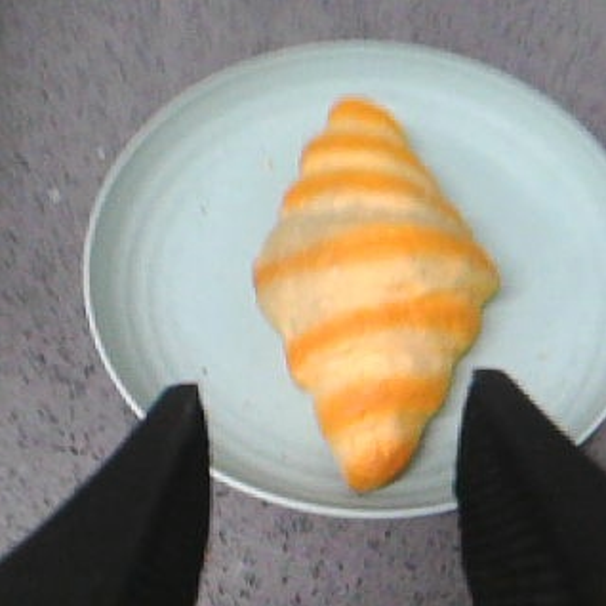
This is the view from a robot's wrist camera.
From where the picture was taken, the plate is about 373 mm away.
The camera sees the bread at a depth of 302 mm.
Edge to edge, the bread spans 72 mm.
